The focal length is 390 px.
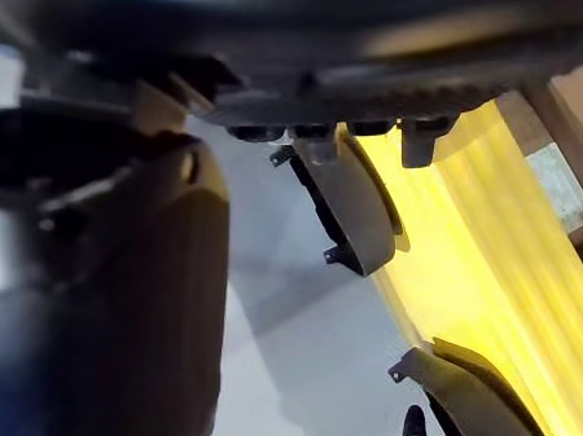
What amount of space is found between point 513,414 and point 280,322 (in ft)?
1.707

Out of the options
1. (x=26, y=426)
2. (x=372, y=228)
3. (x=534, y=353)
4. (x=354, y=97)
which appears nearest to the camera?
(x=26, y=426)

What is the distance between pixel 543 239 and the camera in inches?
6.69

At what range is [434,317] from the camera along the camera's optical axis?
10.56 inches

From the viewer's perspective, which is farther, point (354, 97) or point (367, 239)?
point (367, 239)

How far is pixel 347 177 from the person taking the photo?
23.8 cm

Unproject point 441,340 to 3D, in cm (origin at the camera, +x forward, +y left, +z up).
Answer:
(27.8, -10.8, -8.9)

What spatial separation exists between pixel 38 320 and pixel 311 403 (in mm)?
734

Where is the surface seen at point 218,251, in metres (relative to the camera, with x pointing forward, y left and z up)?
(0.065, 0.012, -0.006)

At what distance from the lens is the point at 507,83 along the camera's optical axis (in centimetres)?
6.2

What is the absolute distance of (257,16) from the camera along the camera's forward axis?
4.8cm

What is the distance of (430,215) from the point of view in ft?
0.661

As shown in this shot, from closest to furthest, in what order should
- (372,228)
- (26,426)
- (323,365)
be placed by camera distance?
1. (26,426)
2. (372,228)
3. (323,365)

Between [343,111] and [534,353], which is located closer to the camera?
[343,111]

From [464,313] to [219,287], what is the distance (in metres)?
0.195

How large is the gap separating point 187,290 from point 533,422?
230mm

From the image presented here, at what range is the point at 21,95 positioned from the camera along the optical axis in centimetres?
5.2

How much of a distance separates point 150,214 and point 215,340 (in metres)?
0.027

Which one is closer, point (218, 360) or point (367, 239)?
point (218, 360)

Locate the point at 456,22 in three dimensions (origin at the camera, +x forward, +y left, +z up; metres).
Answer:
(0.049, -0.021, 0.025)

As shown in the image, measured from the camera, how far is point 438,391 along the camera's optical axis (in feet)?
0.713

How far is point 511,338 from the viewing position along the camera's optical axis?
187 millimetres

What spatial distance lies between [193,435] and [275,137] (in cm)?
7.4
